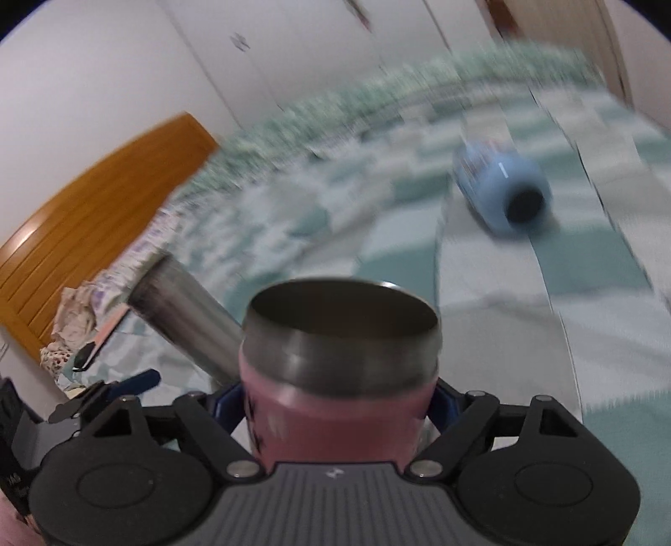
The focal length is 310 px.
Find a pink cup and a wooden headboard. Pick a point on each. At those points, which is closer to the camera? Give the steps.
Pink cup: pixel (339, 403), depth ≈ 8.7 cm
Wooden headboard: pixel (92, 209), depth ≈ 116.4 cm
Depths: 8.7 < 116.4
Closer: pink cup
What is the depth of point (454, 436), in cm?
7.0
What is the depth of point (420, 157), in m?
0.54
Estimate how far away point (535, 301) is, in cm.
20.7
